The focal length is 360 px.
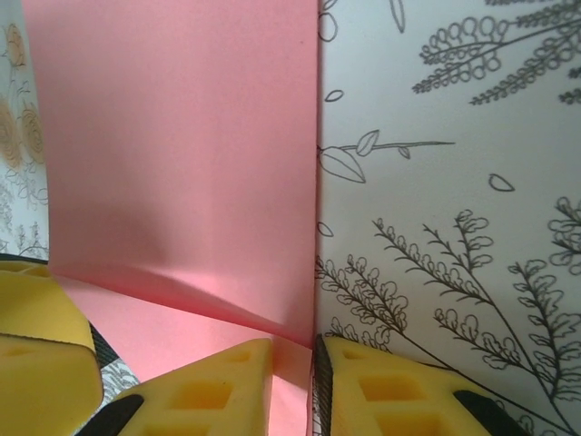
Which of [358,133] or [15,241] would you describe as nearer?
[358,133]

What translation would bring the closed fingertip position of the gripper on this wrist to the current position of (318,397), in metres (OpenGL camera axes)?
(0.006, -0.012, -0.001)

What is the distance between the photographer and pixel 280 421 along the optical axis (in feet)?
0.335

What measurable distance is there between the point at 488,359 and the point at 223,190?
7.2 cm

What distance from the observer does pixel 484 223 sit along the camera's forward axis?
0.208 ft

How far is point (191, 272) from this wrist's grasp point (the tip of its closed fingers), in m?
0.041

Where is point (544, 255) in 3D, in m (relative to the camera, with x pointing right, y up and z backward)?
(0.042, -0.006, -0.059)

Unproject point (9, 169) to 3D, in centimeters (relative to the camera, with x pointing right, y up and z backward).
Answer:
(-16.6, 2.8, -20.5)

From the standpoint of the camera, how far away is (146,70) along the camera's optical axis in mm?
101

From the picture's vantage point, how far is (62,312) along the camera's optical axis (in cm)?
11.9

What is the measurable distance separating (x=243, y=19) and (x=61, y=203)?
0.111 metres

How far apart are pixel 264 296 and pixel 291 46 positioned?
0.062 metres

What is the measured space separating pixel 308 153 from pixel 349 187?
0.041 ft

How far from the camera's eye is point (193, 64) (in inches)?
3.57

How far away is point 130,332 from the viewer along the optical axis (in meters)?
0.122

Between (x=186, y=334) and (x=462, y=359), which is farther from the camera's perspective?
(x=186, y=334)

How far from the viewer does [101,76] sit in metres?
0.114

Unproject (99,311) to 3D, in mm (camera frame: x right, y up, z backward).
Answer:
(-67, -32, -121)

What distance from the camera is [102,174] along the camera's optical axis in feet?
0.410

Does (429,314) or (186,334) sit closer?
(429,314)

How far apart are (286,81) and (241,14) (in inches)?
0.75

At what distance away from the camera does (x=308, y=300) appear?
0.090 m

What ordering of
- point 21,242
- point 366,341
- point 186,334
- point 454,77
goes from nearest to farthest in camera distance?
point 454,77
point 366,341
point 186,334
point 21,242

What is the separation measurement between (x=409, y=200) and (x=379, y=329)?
3.1cm

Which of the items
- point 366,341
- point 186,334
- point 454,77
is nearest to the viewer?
point 454,77

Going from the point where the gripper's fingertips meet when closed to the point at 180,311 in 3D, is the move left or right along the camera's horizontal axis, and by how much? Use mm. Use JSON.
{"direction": "left", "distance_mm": 37}

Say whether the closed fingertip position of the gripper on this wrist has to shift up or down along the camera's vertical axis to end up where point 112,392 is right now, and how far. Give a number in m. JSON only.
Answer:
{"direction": "down", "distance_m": 0.061}
